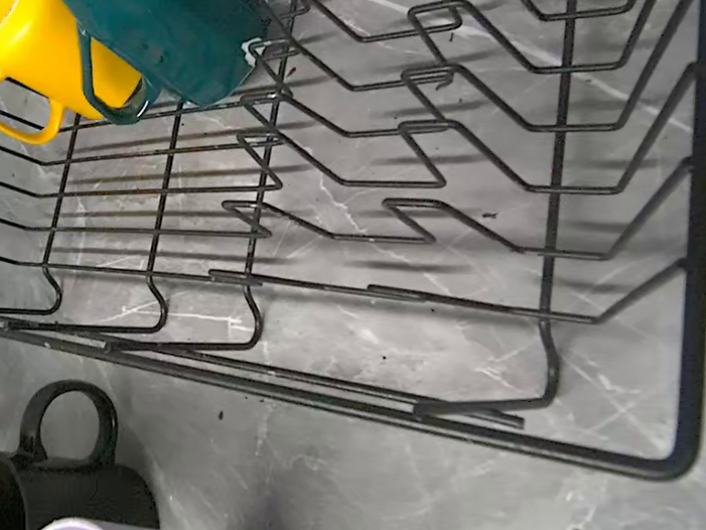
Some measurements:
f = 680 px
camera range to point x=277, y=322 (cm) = 38.6
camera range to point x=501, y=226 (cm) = 34.5
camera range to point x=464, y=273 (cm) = 34.8
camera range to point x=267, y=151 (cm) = 38.7
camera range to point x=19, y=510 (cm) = 37.5
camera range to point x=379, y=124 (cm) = 38.4
